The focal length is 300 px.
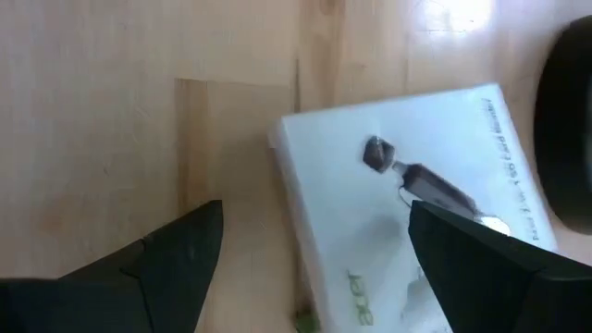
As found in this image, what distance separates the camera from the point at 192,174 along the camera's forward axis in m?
0.099

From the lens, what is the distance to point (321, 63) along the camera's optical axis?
0.385ft

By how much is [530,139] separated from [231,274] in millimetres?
184

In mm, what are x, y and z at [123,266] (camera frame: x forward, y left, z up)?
(60, 35, -21)

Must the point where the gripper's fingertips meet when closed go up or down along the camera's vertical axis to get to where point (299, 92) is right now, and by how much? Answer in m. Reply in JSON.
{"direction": "up", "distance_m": 0.046}

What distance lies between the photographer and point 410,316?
4.18 inches

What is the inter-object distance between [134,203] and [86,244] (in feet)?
0.057

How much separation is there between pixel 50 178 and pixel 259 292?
0.076 m

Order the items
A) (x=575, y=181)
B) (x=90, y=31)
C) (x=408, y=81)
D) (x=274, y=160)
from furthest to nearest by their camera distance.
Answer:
(x=575, y=181) → (x=408, y=81) → (x=274, y=160) → (x=90, y=31)

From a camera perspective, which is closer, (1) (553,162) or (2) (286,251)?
(2) (286,251)

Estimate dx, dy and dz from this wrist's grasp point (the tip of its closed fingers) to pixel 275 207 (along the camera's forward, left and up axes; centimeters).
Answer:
(0.3, 1.8, 0.3)

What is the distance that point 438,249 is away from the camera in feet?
0.295

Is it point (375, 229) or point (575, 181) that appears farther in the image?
point (575, 181)

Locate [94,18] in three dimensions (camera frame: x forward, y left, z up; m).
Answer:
(0.085, 0.057, 0.042)

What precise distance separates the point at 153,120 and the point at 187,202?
0.092 feet

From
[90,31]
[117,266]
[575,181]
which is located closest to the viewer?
[117,266]

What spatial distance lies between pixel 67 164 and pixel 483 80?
0.614 feet

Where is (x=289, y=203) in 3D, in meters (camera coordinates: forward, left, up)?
(0.114, 0.002, -0.015)

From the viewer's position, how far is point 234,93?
104mm

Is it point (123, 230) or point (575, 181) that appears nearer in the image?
point (123, 230)

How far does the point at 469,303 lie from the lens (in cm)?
7.8

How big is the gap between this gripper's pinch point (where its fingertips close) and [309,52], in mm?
62

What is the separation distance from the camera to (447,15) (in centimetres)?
14.5

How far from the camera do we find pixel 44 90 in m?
0.081

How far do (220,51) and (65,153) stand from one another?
2.18 inches

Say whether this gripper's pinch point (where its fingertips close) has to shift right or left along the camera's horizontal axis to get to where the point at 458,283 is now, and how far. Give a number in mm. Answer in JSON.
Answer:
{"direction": "right", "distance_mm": 34}

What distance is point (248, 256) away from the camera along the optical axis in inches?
4.29
